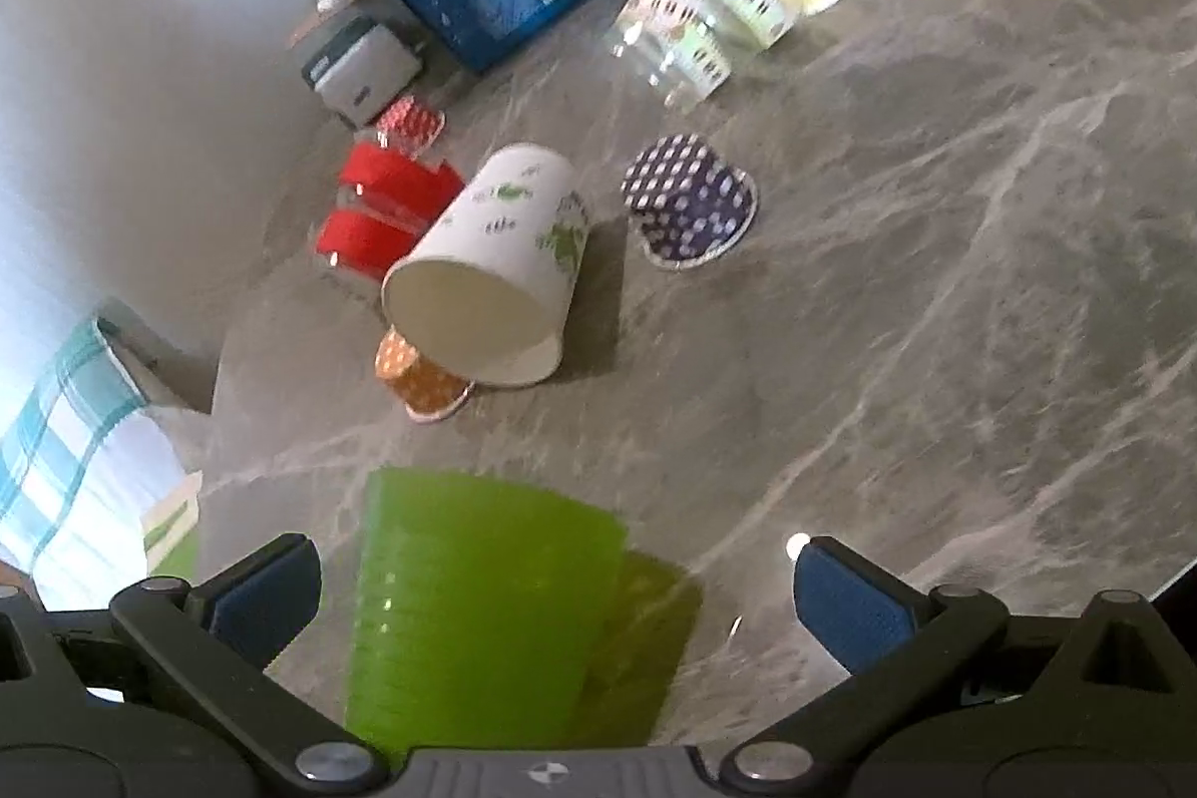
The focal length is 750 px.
The estimated length of the white paper cup at (480, 296) is 8.8 centimeters.
A gripper closing on the white paper cup at (480, 296) needs an opening of about 6.0 centimeters.
Depth-wise, of the white paper cup at (480, 296) and the green plastic cup at (486, 580), the nearer is the green plastic cup.
